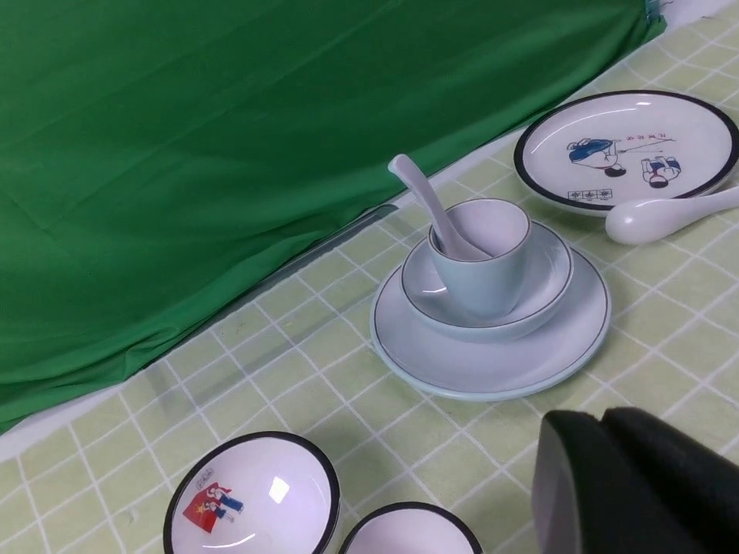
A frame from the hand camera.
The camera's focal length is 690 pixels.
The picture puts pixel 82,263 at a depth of 57.4 centimeters.
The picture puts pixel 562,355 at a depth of 51.0 centimeters.
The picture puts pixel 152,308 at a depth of 62.7 centimeters.
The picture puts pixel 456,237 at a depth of 51.8 centimeters.
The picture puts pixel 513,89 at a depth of 74.3 centimeters.
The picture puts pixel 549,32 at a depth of 73.5 centimeters.
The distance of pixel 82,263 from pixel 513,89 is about 46.4 centimeters.
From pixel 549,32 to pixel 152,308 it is 48.7 centimeters.
